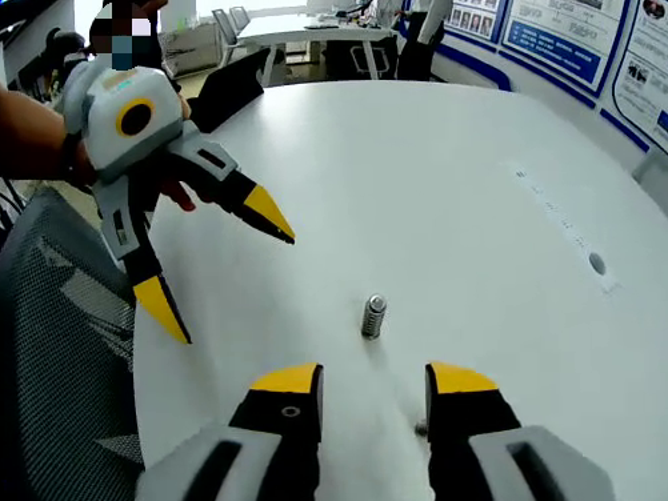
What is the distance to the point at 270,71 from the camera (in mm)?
1536

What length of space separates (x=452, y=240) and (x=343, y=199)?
143mm

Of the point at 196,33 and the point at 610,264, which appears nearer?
the point at 610,264

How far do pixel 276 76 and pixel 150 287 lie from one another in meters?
2.478

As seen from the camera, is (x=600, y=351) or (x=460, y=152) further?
(x=460, y=152)

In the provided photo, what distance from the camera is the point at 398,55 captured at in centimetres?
190.0

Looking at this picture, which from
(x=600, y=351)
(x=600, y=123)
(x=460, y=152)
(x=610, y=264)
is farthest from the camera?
(x=600, y=123)

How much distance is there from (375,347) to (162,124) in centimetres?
24.1

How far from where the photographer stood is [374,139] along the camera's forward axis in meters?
0.448

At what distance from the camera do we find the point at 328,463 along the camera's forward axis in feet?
0.559

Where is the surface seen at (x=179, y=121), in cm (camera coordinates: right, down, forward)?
(-11.6, -9.0, 16.8)

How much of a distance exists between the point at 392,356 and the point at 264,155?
343 millimetres

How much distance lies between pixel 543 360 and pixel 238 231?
0.359 meters

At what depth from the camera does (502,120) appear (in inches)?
21.80

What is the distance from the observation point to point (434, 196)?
355mm

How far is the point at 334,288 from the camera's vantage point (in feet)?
0.885

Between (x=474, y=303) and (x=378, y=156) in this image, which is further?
(x=378, y=156)

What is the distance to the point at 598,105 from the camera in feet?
3.536

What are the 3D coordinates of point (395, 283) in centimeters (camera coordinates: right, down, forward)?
(6.0, 3.3, 27.3)

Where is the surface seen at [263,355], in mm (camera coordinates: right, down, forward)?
(-63, 90, 228)

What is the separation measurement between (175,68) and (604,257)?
16.445 feet

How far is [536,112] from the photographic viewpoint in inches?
25.56

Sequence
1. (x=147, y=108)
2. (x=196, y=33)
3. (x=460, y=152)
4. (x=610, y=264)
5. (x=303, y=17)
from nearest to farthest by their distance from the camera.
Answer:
(x=147, y=108), (x=610, y=264), (x=460, y=152), (x=303, y=17), (x=196, y=33)
